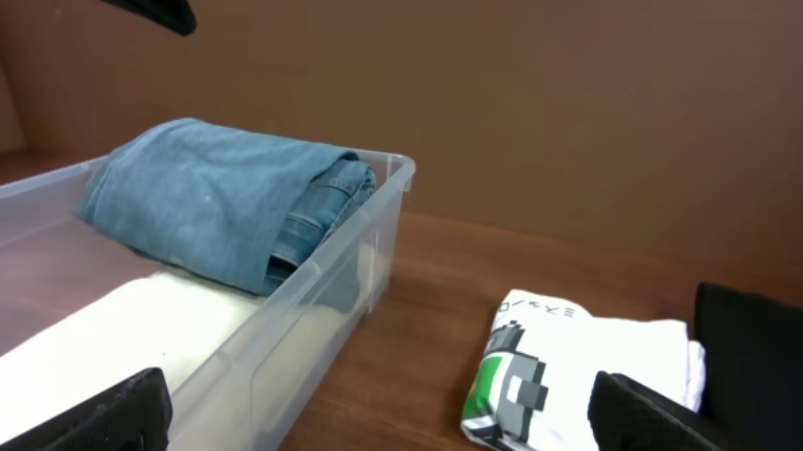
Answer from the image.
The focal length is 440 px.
How much does the wrist need to advance for the fingertips to be even with the container near (39, 259)? In metres, please.
=> About 0.245 m.
Does reaching the container near (39, 259) mean moving the hand left or right?
=> Left.
